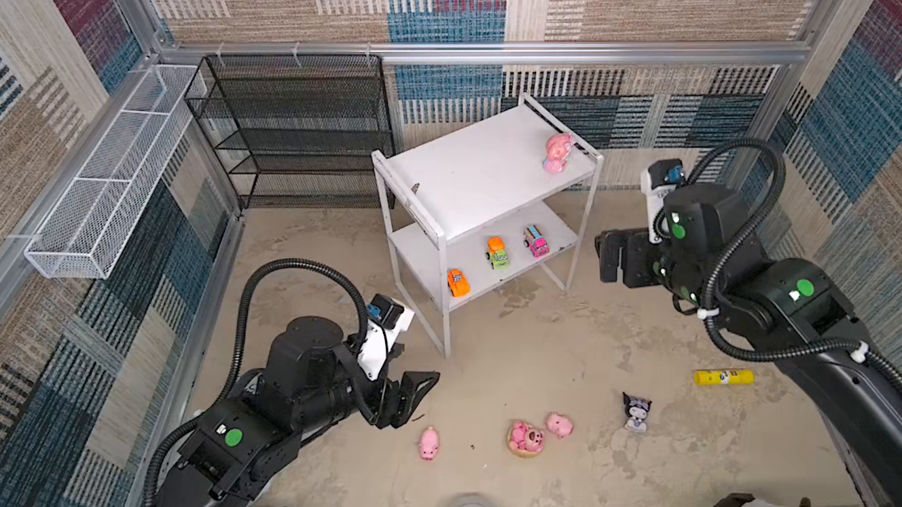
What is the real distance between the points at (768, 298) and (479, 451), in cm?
56.4
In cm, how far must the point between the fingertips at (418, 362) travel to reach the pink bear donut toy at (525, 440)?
27.0
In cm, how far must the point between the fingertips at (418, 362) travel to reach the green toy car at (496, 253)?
26.6
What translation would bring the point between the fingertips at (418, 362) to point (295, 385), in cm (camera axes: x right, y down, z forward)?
-10.1, -2.3, -19.6
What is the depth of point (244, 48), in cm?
95.4
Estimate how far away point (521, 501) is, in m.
0.813
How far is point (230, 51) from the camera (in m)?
0.950
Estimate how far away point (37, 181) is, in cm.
69.4
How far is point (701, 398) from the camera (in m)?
0.918
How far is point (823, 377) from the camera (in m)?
0.426
